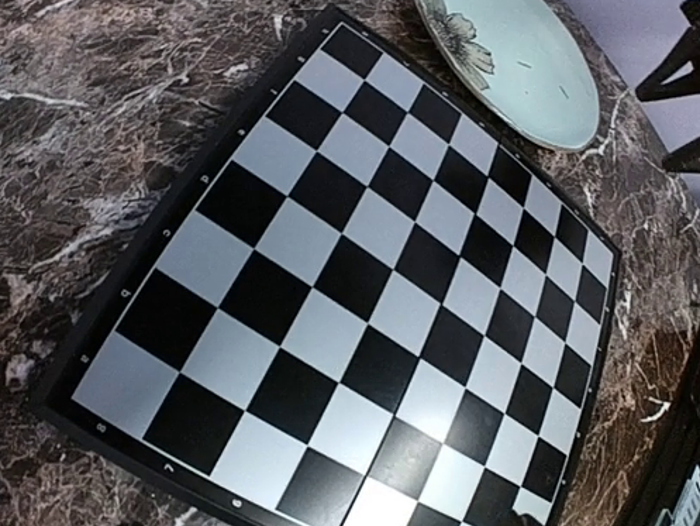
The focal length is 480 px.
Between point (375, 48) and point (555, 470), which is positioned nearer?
point (555, 470)

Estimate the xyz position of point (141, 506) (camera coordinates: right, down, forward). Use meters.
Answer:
(-0.088, 0.103, 0.174)

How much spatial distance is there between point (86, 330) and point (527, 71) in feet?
1.209

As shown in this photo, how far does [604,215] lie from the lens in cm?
37.2

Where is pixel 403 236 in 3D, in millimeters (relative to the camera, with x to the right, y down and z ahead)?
(28, -14, 248)

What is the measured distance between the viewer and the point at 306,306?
0.704 ft

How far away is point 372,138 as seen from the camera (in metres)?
0.258

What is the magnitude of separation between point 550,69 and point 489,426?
312 mm

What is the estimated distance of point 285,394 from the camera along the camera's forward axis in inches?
7.86

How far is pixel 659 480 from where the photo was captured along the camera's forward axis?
32.8 centimetres

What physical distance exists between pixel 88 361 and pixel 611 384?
13.52 inches

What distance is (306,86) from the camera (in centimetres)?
24.9

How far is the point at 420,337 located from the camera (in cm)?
23.6

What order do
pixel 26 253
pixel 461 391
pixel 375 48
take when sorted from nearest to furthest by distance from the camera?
pixel 26 253 → pixel 461 391 → pixel 375 48

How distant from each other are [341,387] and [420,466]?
0.187ft

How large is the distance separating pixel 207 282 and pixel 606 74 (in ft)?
1.590

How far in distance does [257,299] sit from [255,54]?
15.0 cm

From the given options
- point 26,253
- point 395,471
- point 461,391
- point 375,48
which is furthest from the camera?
point 375,48

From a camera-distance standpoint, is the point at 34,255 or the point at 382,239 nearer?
the point at 34,255

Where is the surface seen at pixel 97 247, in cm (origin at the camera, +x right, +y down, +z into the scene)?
(-11.2, -0.8, 19.6)

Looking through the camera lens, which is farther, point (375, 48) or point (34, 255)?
point (375, 48)

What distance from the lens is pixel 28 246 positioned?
182 mm

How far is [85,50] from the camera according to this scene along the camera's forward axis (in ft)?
0.711
